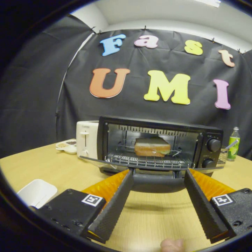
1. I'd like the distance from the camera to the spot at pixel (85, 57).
91.1 centimeters.
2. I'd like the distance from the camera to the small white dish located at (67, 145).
52.9 centimeters.
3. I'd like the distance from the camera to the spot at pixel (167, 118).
76.7 centimeters.
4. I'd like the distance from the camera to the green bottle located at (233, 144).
31.2 centimeters.
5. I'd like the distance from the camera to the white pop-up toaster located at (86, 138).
39.3 centimeters.
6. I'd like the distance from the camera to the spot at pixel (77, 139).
40.3 centimeters.
